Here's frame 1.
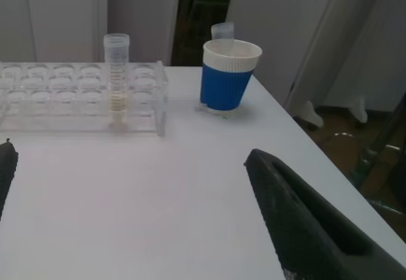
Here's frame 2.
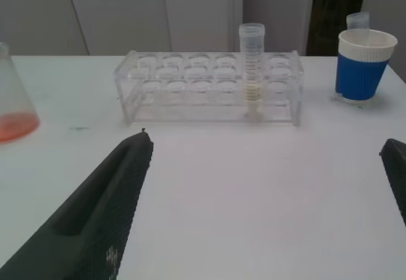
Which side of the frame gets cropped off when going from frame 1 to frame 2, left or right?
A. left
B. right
B.
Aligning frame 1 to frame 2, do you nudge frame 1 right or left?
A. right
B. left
A.
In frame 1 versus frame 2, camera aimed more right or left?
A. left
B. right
B.
